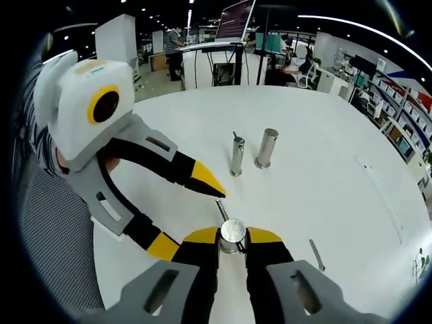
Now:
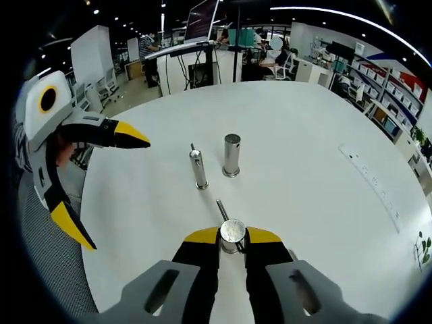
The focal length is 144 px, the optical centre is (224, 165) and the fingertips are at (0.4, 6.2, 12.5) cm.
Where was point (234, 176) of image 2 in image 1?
[265, 168]
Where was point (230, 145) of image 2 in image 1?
[269, 137]
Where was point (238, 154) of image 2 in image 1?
[273, 148]
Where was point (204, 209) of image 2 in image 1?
[236, 195]
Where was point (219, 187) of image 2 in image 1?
[250, 177]
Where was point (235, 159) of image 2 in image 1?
[269, 152]
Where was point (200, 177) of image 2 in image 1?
[236, 164]
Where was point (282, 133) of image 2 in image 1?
[306, 137]
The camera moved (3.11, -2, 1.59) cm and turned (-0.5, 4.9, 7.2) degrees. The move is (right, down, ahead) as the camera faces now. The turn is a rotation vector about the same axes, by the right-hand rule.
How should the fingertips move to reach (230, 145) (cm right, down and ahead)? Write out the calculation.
In image 1: (269, 137)
Lens distortion: too large to triangulate
Depth ≈ 17.2 cm
Right of the camera = (x - centre x) * depth / focal length = (230 - 224) * 17.2 / 144 = 0.7 cm
Down from the camera = (y - centre y) * depth / focal length = (145 - 165) * 17.2 / 144 = -2.4 cm
From the fingertips = (right, down, depth) - fingertips = (0.7, -2.4, 17.2) - (0.4, 6.2, 12.5) = (0.3, -8.6, 4.7) cm
Between the fingers? no
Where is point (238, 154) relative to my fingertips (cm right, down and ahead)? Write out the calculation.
In image 1: (273, 148)
Lens distortion: too large to triangulate
Depth ≈ 18.6 cm
Right of the camera = (x - centre x) * depth / focal length = (238 - 224) * 18.6 / 144 = 1.8 cm
Down from the camera = (y - centre y) * depth / focal length = (154 - 165) * 18.6 / 144 = -1.4 cm
From the fingertips = (right, down, depth) - fingertips = (1.8, -1.4, 18.6) - (0.4, 6.2, 12.5) = (1.4, -7.6, 6.1) cm
Between the fingers? no
